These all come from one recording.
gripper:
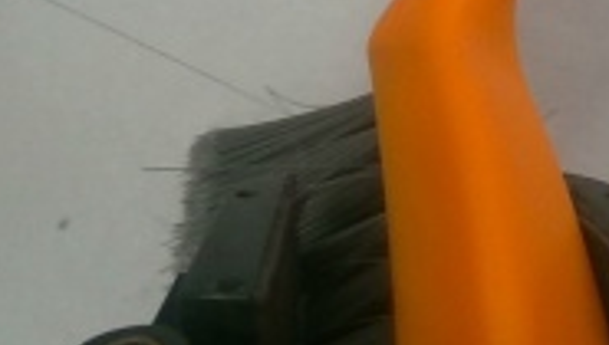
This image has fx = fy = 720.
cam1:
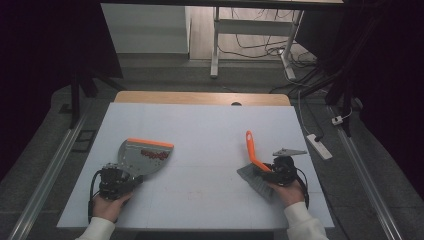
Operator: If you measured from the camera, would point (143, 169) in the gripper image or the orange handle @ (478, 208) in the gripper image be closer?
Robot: the orange handle @ (478, 208) in the gripper image
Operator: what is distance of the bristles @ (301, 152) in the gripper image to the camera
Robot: 0.149 m
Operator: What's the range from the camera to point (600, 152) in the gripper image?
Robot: 0.134 m
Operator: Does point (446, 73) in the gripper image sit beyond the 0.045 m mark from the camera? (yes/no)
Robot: yes
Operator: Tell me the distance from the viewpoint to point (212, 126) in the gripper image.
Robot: 0.167 m
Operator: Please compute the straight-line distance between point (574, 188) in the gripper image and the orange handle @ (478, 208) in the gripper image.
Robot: 0.019 m
